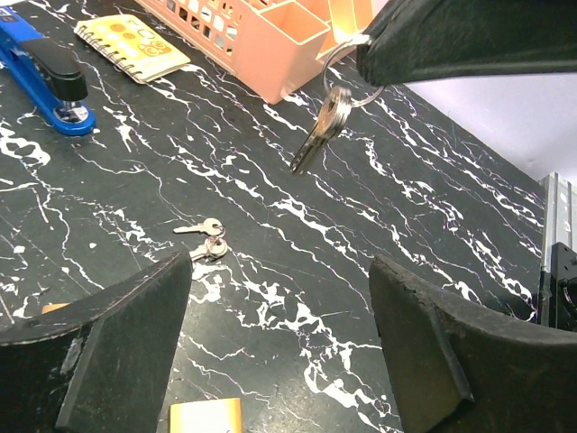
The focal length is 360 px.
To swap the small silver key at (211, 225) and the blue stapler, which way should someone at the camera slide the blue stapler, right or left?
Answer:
Right.
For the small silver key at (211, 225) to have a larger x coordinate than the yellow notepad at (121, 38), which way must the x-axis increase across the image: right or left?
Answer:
Right.
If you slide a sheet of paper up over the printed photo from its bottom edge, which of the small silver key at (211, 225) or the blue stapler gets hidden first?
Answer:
The small silver key.
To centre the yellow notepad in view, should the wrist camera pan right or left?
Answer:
Left.
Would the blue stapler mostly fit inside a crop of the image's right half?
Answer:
No.
